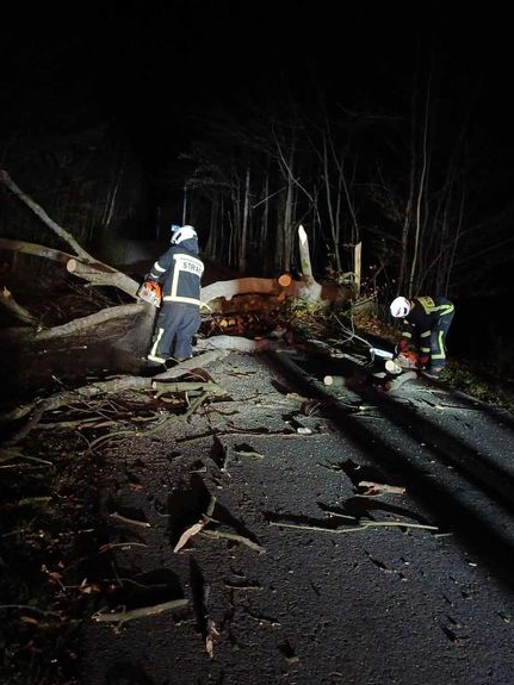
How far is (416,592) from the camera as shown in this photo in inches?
118

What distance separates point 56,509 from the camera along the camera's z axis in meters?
3.58

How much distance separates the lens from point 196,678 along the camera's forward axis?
2371 millimetres

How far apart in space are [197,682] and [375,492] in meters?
2.08

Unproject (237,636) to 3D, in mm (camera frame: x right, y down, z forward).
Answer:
(-86, 1418, 2617)

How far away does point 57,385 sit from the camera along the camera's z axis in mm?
5750

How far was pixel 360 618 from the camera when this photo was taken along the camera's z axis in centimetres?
278

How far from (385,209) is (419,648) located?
13.9 m

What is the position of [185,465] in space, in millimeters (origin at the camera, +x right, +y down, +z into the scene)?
(-570, 985, 4336)

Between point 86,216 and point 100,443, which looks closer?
point 100,443

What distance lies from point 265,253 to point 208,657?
2736 centimetres

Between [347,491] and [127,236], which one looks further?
[127,236]

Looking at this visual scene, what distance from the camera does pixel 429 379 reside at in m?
7.57

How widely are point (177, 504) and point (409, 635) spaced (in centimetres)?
174

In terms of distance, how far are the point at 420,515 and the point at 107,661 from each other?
2291 millimetres

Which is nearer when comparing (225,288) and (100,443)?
(100,443)

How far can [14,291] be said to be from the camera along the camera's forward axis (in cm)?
1032

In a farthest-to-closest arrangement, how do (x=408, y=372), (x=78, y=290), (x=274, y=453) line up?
1. (x=78, y=290)
2. (x=408, y=372)
3. (x=274, y=453)

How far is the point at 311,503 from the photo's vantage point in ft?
12.7

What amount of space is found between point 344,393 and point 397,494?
8.44 ft

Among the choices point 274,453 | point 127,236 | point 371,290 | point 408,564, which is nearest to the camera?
point 408,564

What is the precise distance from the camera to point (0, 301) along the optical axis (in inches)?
314

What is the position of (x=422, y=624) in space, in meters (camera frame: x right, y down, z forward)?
(0.87, 1.47, 2.77)
